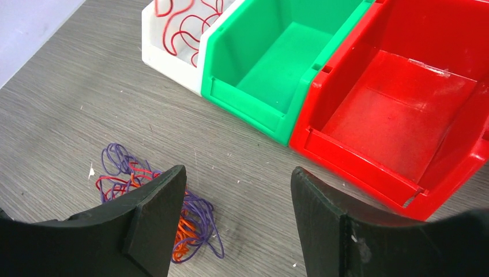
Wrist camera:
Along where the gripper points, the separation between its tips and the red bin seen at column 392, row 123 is 90 millimeters.
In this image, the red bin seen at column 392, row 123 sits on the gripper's right.
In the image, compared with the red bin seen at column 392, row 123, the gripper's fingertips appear lower.
